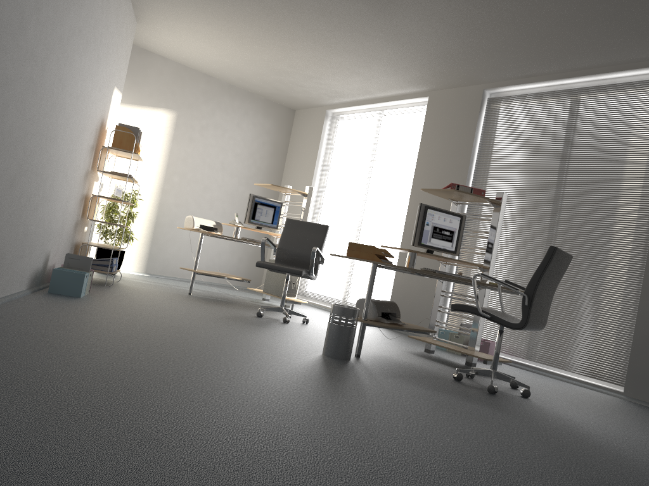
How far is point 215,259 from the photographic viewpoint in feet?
27.8

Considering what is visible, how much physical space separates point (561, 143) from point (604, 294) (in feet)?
5.17

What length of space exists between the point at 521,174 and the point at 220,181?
441cm

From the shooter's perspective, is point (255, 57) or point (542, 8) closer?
point (542, 8)

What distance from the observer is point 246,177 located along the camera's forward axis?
8687mm

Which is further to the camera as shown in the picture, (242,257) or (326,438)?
(242,257)

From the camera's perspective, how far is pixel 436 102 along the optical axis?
22.6ft

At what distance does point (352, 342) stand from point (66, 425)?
2482mm

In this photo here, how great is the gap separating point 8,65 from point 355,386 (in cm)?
255

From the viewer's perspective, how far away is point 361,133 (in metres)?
8.11

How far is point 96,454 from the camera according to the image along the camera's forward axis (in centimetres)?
158

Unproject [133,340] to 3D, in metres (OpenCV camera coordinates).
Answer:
(-1.11, 0.56, 3.25)

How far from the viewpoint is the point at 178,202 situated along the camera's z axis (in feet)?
26.3

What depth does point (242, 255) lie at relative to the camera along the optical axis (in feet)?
28.8

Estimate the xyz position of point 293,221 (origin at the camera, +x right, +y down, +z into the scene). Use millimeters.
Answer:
(-331, -229, 6057)

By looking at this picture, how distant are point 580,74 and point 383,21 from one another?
6.64ft

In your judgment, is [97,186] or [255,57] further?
[255,57]

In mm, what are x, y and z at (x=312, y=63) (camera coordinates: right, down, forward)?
(-150, -2177, 6811)

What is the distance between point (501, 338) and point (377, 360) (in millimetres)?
917

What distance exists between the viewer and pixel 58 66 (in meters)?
3.88

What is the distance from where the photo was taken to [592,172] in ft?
17.5

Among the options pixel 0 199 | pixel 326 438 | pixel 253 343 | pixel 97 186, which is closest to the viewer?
pixel 326 438

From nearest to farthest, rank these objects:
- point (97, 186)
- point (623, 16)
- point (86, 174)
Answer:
point (623, 16) → point (86, 174) → point (97, 186)
